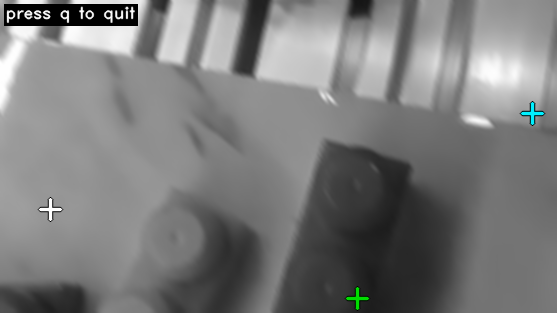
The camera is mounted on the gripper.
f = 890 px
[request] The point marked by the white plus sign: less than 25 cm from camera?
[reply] no
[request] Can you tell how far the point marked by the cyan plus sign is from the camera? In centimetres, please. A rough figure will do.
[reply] 33
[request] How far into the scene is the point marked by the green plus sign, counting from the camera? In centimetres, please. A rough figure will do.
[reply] 27
